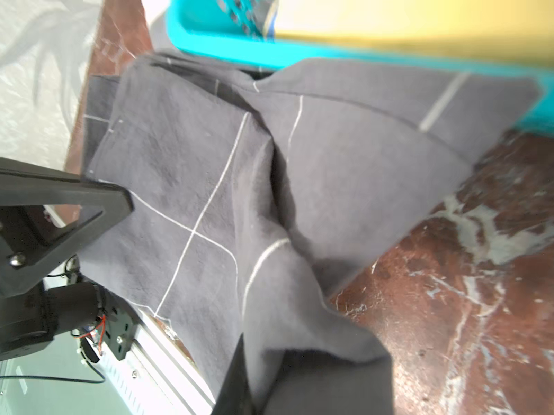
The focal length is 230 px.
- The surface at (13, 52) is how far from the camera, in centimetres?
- That's 40.7 centimetres.
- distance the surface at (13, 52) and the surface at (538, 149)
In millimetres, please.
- Roughly 743 millimetres.
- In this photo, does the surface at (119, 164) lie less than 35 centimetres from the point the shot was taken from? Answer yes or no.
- Yes.
